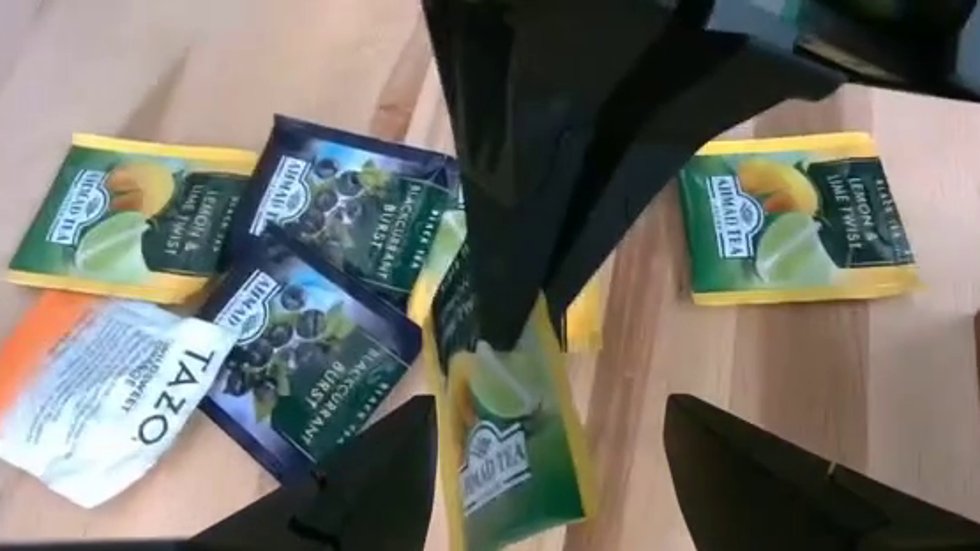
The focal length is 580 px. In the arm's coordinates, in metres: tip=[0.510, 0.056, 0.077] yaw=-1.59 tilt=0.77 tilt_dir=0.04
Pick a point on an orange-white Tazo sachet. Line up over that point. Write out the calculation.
Orange-white Tazo sachet: pixel (78, 403)
Where the gripper would land: (561, 419)
Gap right in the picture: about -0.151 m
Gap up in the picture: about 0.022 m
Picture right, in the arm's axes = (cos(yaw), sin(yaw)) = (cos(-1.59), sin(-1.59)) = (-0.019, -1.000)
Picture up, in the arm's axes = (-sin(yaw), cos(yaw)) = (1.000, -0.019)
Move = gap right * picture right + gap up * picture up = -0.151 * (-0.019, -1.000) + 0.022 * (1.000, -0.019) = (0.025, 0.151) m
Goal = tip + move = (0.510, 0.056) + (0.025, 0.151) = (0.535, 0.207) m
Length of the move = sqrt(0.025^2 + 0.151^2) = 0.153 m
Lined up before the move (within 0.02 m)? 0.153 >= 0.02, so no
